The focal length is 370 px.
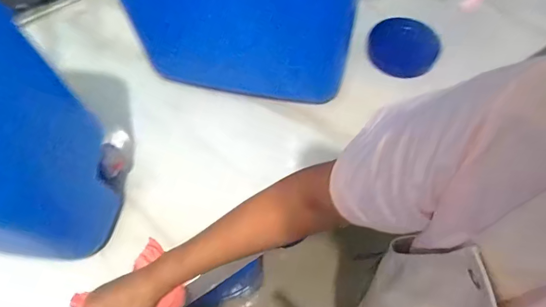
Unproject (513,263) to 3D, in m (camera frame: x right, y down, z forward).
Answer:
(0.142, 0.065, 0.222)

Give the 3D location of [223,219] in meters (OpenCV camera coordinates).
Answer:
(-0.057, 0.076, 0.433)

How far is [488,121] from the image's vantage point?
0.20 meters

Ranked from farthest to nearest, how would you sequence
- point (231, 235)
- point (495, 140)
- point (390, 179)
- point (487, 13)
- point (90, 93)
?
point (487, 13), point (90, 93), point (231, 235), point (390, 179), point (495, 140)

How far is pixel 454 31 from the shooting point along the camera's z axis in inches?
29.22

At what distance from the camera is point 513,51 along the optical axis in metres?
0.75

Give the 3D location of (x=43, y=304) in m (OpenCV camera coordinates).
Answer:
(-0.333, 0.218, 0.542)

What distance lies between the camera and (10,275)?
537 mm

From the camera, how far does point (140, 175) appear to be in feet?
1.85

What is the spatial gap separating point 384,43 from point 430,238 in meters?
0.42

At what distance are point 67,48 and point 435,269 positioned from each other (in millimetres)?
677

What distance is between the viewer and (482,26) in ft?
2.41

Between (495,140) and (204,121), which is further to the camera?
(204,121)

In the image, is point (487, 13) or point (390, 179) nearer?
point (390, 179)

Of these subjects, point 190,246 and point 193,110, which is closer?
point 190,246

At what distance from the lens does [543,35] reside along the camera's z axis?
73.5cm

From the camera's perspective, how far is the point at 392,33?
24.90 inches

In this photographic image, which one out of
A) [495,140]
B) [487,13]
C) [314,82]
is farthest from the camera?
[487,13]

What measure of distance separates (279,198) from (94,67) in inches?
17.70

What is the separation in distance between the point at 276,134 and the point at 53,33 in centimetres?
45.3

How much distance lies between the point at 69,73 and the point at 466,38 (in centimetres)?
75.5

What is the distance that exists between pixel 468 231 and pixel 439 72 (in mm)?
629

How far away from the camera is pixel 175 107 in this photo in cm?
62.3
